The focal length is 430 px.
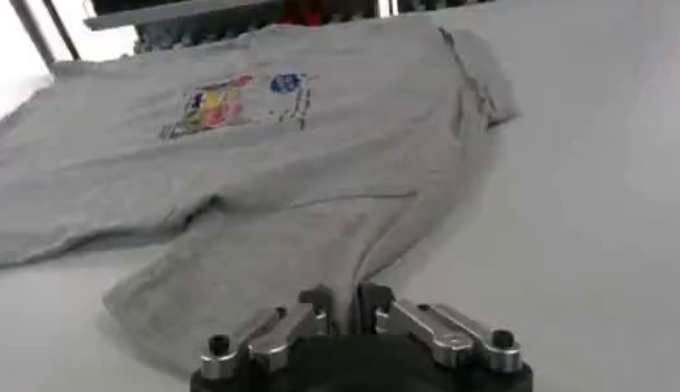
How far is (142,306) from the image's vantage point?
0.231 m

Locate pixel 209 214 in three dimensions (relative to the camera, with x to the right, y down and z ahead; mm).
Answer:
(-88, 13, 290)

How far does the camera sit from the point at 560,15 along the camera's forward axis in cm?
47.5

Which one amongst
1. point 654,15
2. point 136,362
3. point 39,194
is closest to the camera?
point 136,362

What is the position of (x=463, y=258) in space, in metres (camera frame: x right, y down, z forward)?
(0.066, 0.033, 0.229)

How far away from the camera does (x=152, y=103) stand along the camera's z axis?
17.90 inches

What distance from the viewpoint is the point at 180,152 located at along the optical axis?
36.3 centimetres

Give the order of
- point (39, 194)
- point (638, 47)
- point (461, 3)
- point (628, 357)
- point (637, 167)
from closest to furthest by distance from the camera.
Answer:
point (628, 357) → point (637, 167) → point (39, 194) → point (638, 47) → point (461, 3)

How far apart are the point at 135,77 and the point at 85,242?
30.1 cm

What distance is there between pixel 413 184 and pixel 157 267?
165 mm

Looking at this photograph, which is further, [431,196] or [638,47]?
[638,47]

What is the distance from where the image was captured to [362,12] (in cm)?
135.8

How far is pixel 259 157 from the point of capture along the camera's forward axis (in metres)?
0.335

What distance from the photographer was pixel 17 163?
15.41 inches

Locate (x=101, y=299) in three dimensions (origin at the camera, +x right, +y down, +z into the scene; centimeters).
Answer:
(-13.8, 6.0, 24.5)

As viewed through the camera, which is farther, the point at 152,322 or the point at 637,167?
the point at 637,167

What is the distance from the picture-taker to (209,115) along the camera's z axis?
40.9 centimetres

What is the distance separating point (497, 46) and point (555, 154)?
18.8 centimetres

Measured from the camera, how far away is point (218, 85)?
46.2cm

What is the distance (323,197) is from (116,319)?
5.51 inches

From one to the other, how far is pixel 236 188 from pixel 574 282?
0.210 meters

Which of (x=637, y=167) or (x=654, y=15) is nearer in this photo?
(x=637, y=167)

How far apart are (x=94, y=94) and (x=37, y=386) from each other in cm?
38.8
